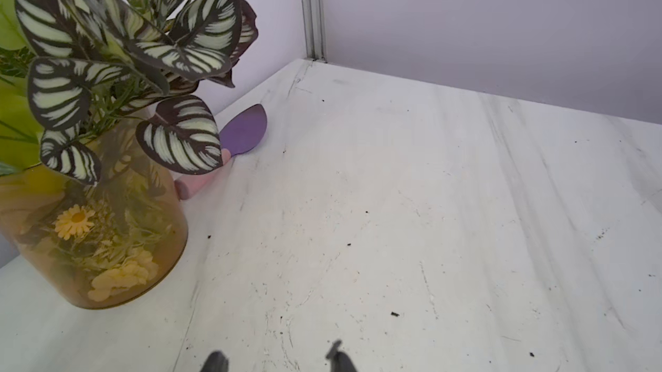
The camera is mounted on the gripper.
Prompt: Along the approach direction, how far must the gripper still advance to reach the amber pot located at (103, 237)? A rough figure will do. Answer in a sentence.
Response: The gripper's remaining advance to be level with the amber pot located at (103, 237) is 7 in.

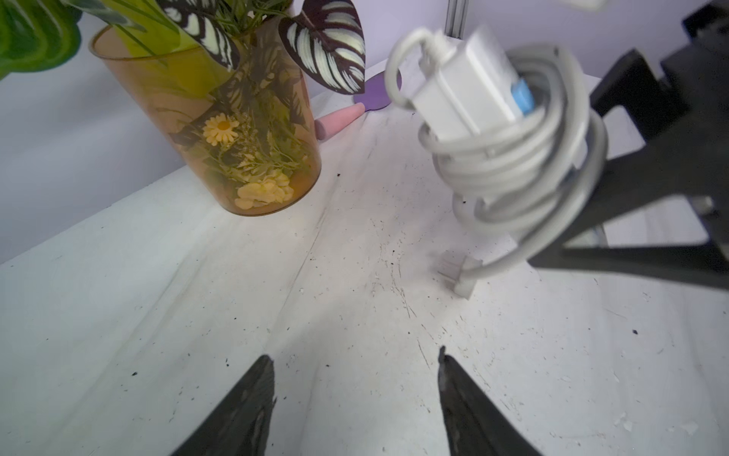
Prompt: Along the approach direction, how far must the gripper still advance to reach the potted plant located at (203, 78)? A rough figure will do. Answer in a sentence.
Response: The gripper's remaining advance to be level with the potted plant located at (203, 78) is 6 in.

